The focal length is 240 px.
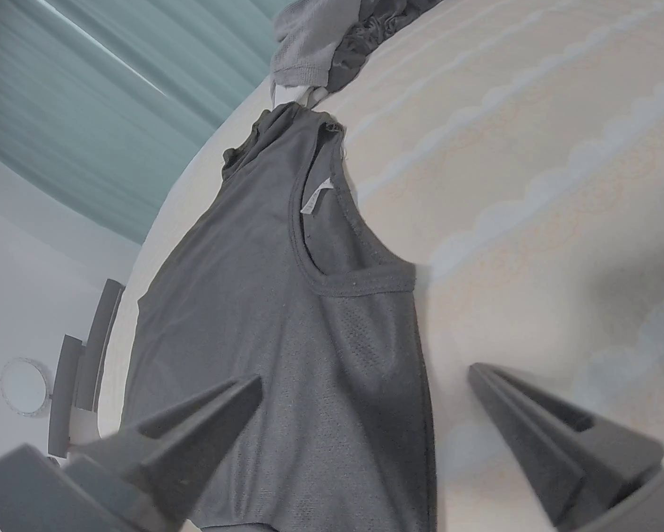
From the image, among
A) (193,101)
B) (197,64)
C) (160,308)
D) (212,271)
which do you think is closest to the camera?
(212,271)

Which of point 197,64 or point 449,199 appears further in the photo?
point 197,64

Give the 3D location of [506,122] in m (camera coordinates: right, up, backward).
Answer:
(0.100, 0.083, -0.106)

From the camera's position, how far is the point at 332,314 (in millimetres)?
125

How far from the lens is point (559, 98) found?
0.086 metres

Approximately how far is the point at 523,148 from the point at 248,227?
0.796 ft

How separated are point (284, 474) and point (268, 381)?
55 mm

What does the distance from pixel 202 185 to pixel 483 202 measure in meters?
0.651

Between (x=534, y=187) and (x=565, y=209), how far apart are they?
0.018 metres

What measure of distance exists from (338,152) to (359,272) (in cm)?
12.9

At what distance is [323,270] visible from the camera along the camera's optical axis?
151mm

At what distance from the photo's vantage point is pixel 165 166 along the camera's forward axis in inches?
64.54

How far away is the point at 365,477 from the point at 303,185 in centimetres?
20.9

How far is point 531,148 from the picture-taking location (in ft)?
0.303

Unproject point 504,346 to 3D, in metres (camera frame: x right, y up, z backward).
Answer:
(0.063, -0.031, -0.076)

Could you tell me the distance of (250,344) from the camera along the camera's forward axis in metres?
0.172

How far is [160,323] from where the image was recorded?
34.1 centimetres

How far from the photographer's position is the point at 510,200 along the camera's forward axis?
93mm

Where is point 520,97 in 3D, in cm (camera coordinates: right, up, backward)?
(11.5, 10.4, -10.4)

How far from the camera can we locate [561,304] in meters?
0.066

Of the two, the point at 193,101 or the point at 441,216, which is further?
the point at 193,101

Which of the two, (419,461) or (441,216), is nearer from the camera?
(419,461)

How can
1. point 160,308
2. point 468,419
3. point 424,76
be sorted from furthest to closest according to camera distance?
1. point 160,308
2. point 424,76
3. point 468,419
